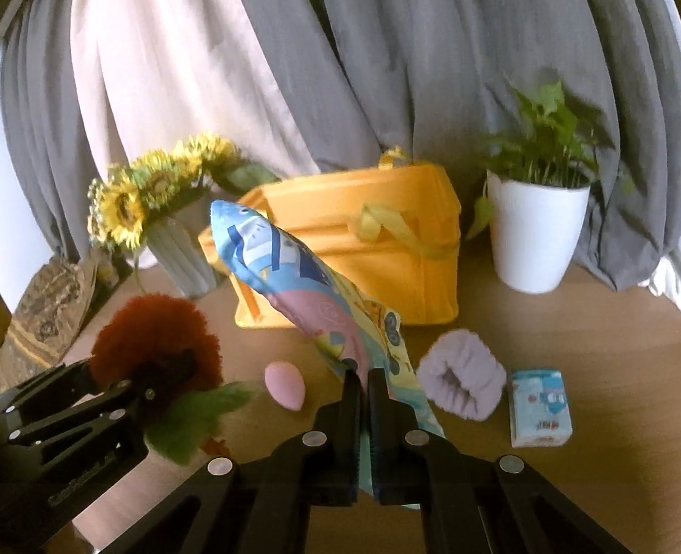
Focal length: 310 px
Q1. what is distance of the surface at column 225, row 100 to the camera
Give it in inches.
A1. 16.9 inches.

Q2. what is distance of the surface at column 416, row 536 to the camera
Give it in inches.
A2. 6.3 inches.

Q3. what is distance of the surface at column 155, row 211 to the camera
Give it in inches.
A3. 14.3 inches.

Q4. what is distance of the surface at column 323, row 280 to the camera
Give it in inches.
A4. 5.3 inches.

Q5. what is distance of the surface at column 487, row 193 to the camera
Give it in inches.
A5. 13.4 inches.

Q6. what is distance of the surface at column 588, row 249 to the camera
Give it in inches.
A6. 14.6 inches.

